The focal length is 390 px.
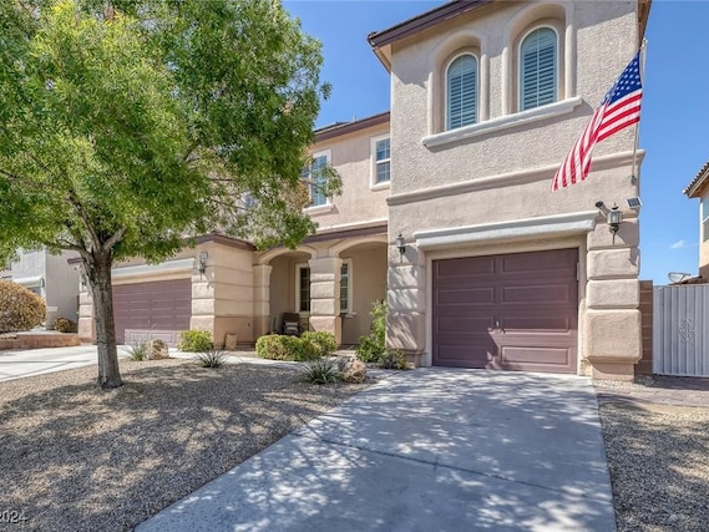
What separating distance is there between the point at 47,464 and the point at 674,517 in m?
5.80

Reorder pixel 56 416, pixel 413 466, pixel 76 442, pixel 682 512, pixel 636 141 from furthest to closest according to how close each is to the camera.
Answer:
1. pixel 636 141
2. pixel 56 416
3. pixel 76 442
4. pixel 413 466
5. pixel 682 512

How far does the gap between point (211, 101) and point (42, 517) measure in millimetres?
4659

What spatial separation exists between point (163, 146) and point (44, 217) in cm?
230

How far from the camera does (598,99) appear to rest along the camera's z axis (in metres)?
7.52

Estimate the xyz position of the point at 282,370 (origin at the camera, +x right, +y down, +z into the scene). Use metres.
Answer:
(-1.58, 2.30, 8.57)

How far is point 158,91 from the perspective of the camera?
4794 millimetres

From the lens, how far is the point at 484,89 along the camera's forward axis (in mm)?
8621

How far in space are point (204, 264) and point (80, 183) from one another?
8.10m

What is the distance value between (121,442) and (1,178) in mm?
3450

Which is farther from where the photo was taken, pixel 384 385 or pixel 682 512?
pixel 384 385

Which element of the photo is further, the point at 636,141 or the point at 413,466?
the point at 636,141

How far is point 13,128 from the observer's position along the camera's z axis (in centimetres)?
433

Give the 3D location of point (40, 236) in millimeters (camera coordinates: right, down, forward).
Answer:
(-4674, -443, 5825)

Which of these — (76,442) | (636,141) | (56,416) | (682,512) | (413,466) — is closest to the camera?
(682,512)

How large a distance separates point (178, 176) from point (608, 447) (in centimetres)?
585

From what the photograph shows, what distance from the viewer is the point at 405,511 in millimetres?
3133

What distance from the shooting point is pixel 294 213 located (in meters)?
7.98

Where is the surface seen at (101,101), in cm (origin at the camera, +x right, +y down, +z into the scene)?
(-278, -181, 430)

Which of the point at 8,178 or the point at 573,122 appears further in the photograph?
the point at 573,122

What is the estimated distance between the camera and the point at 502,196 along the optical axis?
825 cm

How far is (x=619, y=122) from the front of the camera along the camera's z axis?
6415 millimetres

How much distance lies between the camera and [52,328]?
1766 centimetres
